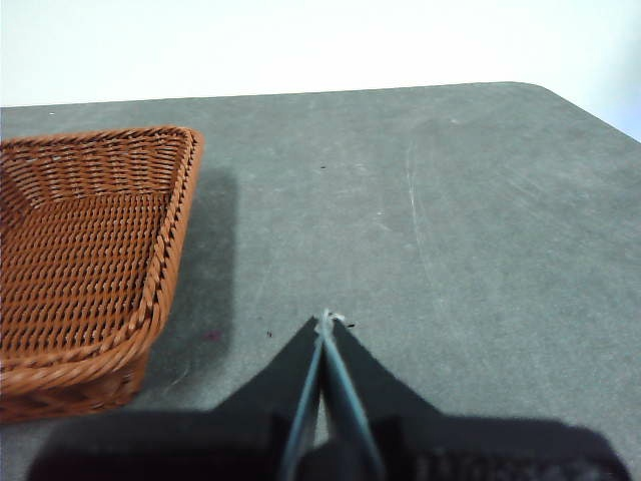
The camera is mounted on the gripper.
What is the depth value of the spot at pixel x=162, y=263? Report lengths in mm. 261mm
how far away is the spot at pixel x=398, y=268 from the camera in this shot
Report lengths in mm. 348mm
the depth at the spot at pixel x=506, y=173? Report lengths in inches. 18.6in
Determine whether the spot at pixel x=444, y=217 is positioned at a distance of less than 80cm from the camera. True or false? true
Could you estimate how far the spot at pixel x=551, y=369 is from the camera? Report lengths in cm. 26.8cm
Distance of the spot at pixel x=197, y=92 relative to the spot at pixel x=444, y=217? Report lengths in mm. 477mm
